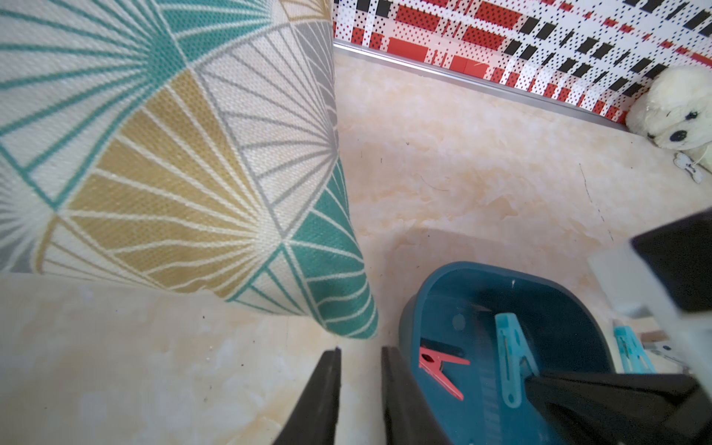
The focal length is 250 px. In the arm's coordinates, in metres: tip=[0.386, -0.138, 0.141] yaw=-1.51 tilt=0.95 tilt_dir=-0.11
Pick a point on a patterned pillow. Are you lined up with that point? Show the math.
Patterned pillow: at (171, 173)
Spot straight below the gripper: (323, 357)
Offset right in the picture ≈ -0.077 m
Offset up in the picture ≈ 0.061 m
Picture right, in the arm's axes = (cos(yaw), sin(yaw)) = (cos(-1.51), sin(-1.51)) = (0.061, -0.998)
Picture up, in the arm's axes = (-sin(yaw), cos(yaw)) = (0.998, 0.061)
Move = offset right × picture right + offset up × picture up = -0.077 × (0.061, -0.998) + 0.061 × (0.998, 0.061) = (0.056, 0.081) m
Goal = tip + move = (0.386, -0.138) + (0.056, 0.081) = (0.442, -0.057) m
Distance to move = √(0.056² + 0.081²) = 0.098 m
Lined up (within 0.02 m)? 0.098 ≥ 0.02, so no
